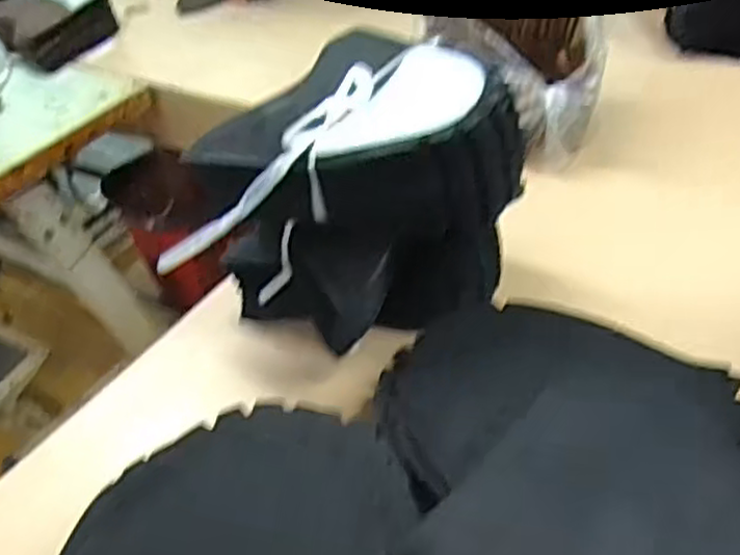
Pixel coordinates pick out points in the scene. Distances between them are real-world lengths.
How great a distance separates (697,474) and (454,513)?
0.177 metres

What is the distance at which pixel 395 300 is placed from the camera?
26.15 inches

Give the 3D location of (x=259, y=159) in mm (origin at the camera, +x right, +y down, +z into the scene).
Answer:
(-90, -95, 607)

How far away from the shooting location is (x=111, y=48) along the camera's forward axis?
139.7cm

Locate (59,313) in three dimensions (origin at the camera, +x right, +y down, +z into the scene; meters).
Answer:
(-0.818, 0.095, 1.966)

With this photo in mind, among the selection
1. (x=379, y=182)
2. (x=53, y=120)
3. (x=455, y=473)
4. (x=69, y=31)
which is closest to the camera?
(x=455, y=473)

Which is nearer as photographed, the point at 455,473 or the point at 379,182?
the point at 455,473

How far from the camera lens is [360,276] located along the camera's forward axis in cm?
63.0

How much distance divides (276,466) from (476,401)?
0.522 ft

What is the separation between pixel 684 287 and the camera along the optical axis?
2.363ft

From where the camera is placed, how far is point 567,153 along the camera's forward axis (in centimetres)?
90.2

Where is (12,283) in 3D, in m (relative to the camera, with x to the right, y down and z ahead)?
(-0.885, 0.014, 1.844)

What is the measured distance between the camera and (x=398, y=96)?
615mm

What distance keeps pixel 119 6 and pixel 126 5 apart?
0.058ft

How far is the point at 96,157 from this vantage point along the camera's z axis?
172.3 cm

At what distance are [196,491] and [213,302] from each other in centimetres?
26.9

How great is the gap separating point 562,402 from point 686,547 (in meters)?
0.127

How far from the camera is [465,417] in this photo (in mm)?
564

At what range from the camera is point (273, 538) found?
49.1 centimetres

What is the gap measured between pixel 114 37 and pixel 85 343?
3.078 ft

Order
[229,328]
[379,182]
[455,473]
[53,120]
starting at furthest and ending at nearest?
1. [53,120]
2. [229,328]
3. [379,182]
4. [455,473]

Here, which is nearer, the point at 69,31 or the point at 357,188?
the point at 357,188

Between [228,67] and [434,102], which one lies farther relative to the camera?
[228,67]
